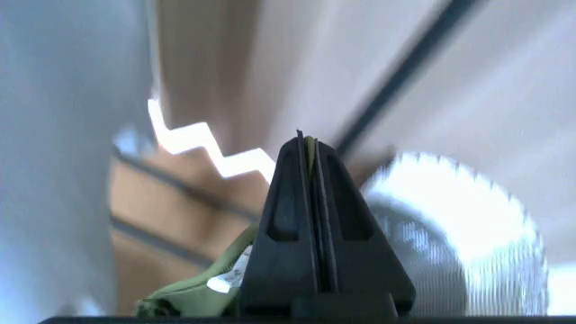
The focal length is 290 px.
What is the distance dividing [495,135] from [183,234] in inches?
27.49

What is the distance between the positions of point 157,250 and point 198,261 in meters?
0.098

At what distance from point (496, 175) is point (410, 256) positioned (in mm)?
240

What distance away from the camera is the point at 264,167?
846 mm

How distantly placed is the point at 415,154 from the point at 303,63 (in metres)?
0.305

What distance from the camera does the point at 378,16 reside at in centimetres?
45.9

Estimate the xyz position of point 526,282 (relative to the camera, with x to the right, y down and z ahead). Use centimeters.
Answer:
(38.5, 19.0, 46.7)

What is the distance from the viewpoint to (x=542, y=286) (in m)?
0.450

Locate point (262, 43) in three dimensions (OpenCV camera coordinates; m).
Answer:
(-0.049, -0.235, 0.569)

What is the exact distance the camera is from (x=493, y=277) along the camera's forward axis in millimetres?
513

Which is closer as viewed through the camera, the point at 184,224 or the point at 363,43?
the point at 363,43

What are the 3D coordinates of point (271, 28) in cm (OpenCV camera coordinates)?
(-3.0, -25.0, 53.7)

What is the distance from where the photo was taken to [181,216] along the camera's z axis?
2.392 feet

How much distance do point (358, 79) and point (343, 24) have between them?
0.368 ft

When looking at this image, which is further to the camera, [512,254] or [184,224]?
[184,224]

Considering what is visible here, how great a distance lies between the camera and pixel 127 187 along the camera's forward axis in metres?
0.712

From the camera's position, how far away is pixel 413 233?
0.616 m

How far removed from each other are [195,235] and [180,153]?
0.739 ft

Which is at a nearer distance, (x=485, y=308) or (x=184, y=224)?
(x=485, y=308)

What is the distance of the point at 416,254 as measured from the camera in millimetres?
615

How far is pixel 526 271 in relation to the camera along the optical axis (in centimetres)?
47.2
